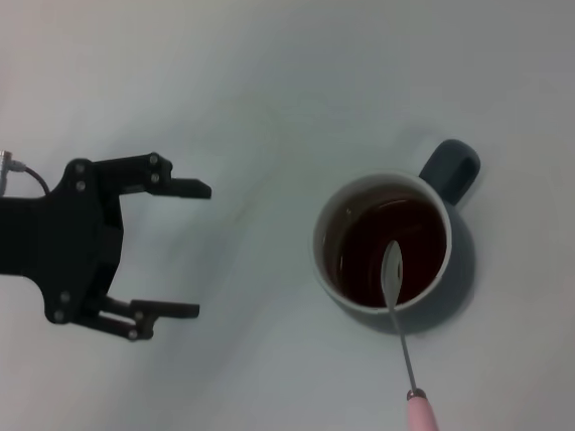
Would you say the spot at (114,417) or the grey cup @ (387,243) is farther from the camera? the spot at (114,417)
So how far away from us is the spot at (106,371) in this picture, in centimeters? about 46.5cm
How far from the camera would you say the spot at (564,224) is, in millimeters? about 378mm
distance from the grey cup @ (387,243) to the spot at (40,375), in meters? about 0.295m
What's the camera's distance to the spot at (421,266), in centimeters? about 38.6cm
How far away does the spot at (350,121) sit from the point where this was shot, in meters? about 0.444m
